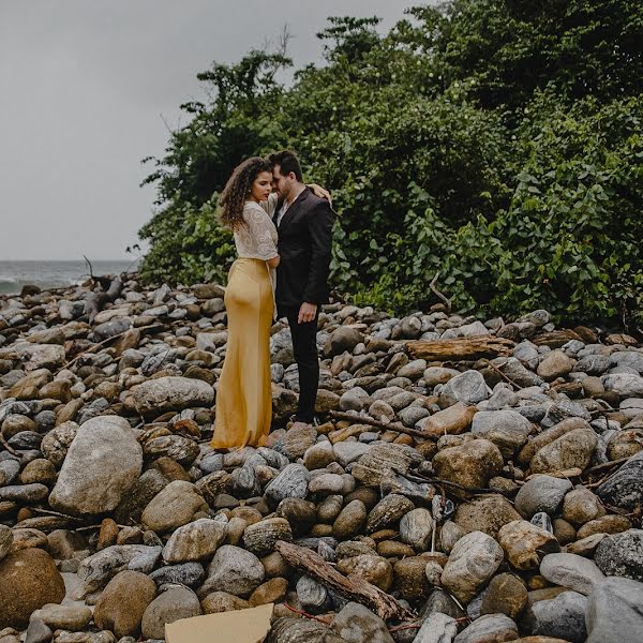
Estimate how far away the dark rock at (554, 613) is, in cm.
201.6
